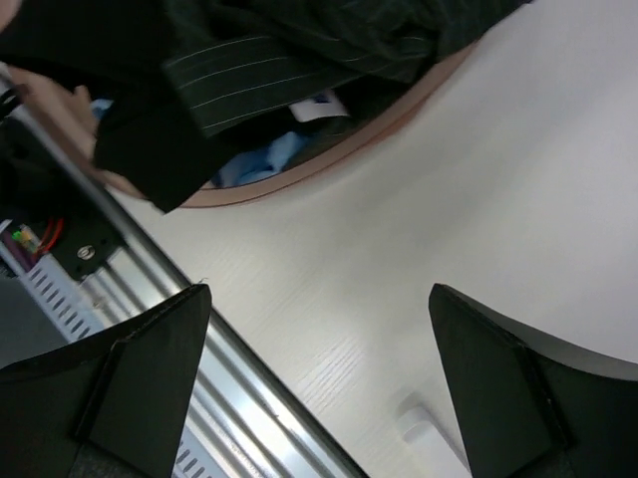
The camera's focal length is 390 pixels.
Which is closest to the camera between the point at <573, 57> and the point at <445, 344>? The point at <445, 344>
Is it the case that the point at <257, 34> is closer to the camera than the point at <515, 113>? Yes
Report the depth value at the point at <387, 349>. 36.4 cm
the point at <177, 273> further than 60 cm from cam No
